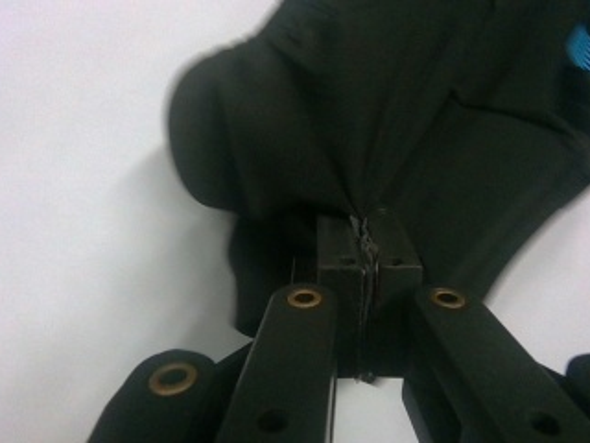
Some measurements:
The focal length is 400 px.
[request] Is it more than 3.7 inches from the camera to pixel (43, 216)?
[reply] Yes
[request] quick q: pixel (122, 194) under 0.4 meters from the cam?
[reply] Yes
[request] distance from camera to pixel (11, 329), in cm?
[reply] The camera is 16.3 centimeters from pixel (11, 329).
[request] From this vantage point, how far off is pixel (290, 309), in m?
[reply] Maybe 0.072 meters.
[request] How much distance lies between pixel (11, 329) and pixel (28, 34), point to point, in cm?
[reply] I'd say 17.5 centimeters.
